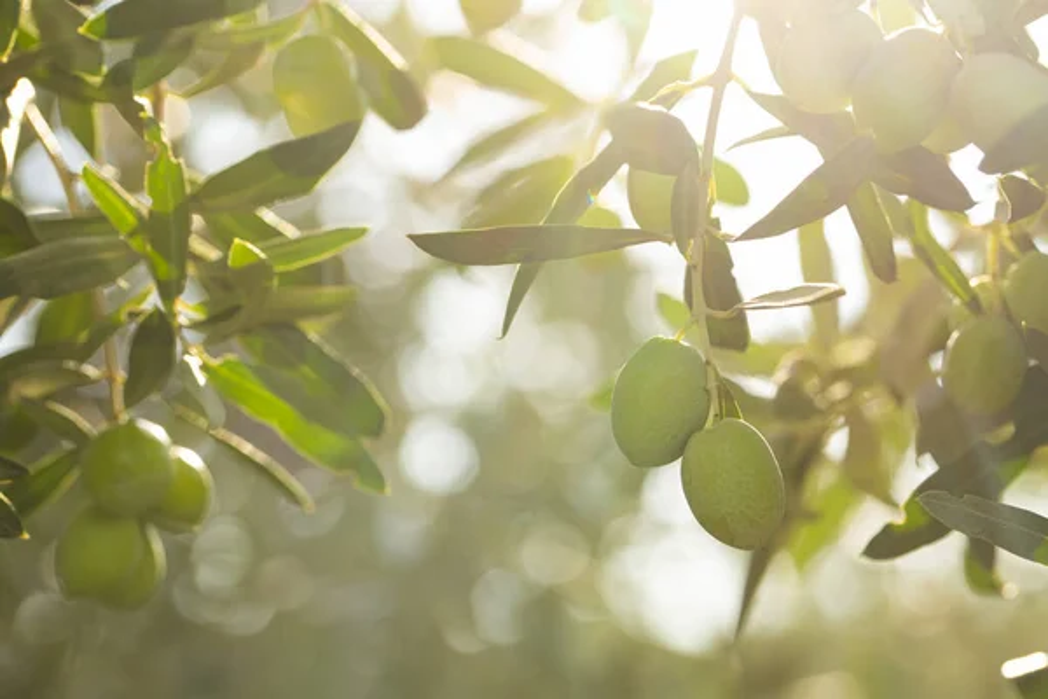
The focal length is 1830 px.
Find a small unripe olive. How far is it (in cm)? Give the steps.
Position in the image: (734, 484)
Edges: (713, 425), (757, 547)
Apparent size = √((757 − 713)² + (547 − 425)²) = 130 px
Real size ≈ 2.2 cm
Distance = focal length × real size ÷ apparent size = 1830 × 2.2 ÷ 130 = 31.0 cm
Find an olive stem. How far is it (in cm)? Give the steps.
Position in the image: (75, 207)
Edges: (30, 102), (121, 416)
Apparent size = √((121 − 30)² + (416 − 102)²) = 327 px
Real size ≈ 7.5 cm
Distance = focal length × real size ÷ apparent size = 1830 × 7.5 ÷ 327 = 42.0 cm
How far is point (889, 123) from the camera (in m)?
0.315
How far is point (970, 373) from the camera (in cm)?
36.4
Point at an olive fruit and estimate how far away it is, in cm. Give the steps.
Position in the image: (659, 402)
Edges: (641, 467), (676, 341)
Apparent size = √((676 − 641)² + (467 − 341)²) = 131 px
Real size ≈ 2.3 cm
Distance = focal length × real size ÷ apparent size = 1830 × 2.3 ÷ 131 = 32.1 cm
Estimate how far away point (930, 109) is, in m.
0.316
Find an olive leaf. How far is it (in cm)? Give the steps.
Position in the image: (528, 243)
Edges: (414, 243), (668, 238)
Apparent size = √((668 − 414)² + (243 − 238)²) = 254 px
Real size ≈ 4.5 cm
Distance = focal length × real size ÷ apparent size = 1830 × 4.5 ÷ 254 = 32.4 cm
